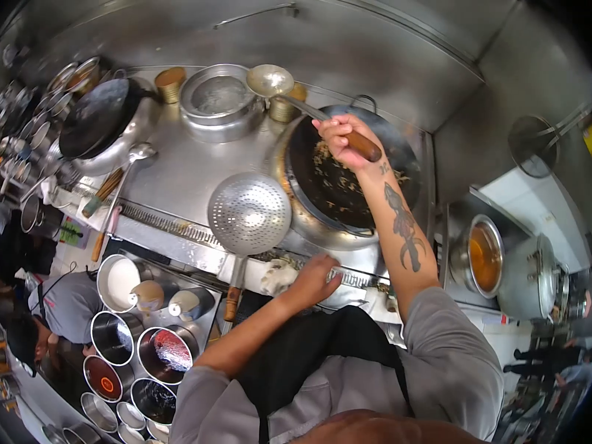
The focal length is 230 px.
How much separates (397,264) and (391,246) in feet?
0.116

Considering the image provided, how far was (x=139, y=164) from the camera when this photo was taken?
76.8cm

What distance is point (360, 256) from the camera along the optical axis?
4.495 feet

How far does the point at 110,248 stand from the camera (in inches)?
49.68

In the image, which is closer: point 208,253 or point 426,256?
point 426,256

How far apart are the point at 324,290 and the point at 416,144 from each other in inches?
26.51

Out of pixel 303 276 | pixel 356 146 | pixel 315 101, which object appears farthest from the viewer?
pixel 315 101

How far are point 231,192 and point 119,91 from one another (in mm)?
820

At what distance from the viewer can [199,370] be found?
12.16 inches

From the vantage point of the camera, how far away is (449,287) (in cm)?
68.1

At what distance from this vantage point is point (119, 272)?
0.532 m

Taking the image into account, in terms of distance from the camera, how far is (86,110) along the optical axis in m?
0.668

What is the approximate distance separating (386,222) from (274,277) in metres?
0.371

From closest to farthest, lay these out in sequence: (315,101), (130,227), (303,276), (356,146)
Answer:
(356,146)
(303,276)
(130,227)
(315,101)

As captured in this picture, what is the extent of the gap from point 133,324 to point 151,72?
1.192 m

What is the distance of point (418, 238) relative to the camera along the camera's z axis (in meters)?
0.353

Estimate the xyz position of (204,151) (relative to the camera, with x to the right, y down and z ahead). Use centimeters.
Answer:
(-39.0, -31.0, 89.5)

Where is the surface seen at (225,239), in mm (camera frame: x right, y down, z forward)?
(-211, 52, 655)

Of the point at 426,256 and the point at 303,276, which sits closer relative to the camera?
the point at 426,256

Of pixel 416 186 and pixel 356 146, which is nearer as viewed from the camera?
pixel 356 146

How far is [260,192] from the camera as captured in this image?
75.0 cm

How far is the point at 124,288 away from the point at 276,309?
0.481 meters

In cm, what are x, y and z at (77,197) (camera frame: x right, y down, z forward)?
(-100.0, -12.1, 67.8)
